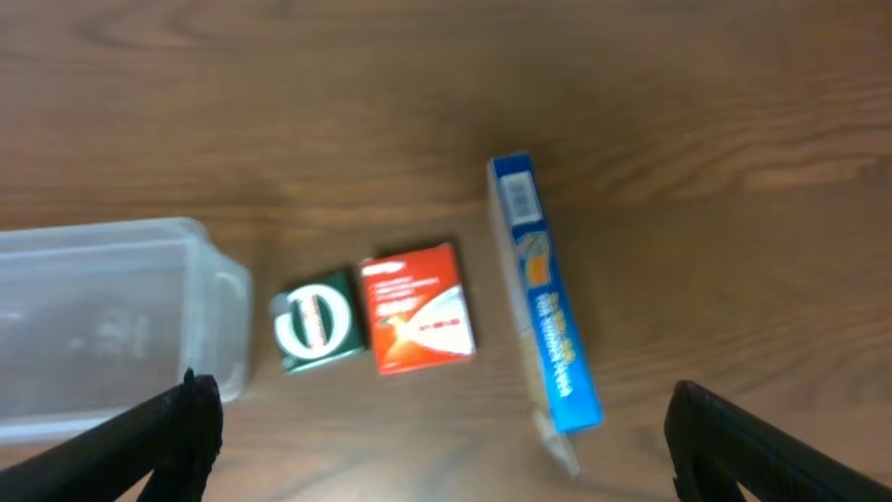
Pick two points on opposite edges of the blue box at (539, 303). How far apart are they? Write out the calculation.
Actual size ~ 17.1 cm
Edge pixels: (498, 157), (575, 431)
Apparent size = sqrt((575 - 498)**2 + (431 - 157)**2) = 285 px
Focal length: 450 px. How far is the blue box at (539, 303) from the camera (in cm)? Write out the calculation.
Depth = focal length * actual size / apparent size = 450 * 17.1 / 285 = 27.0 cm
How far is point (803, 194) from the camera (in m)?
0.380
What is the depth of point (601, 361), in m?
0.355
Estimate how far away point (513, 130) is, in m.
0.408
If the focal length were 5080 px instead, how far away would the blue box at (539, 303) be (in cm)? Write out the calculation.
Depth = focal length * actual size / apparent size = 5080 * 17.1 / 285 = 304.8 cm
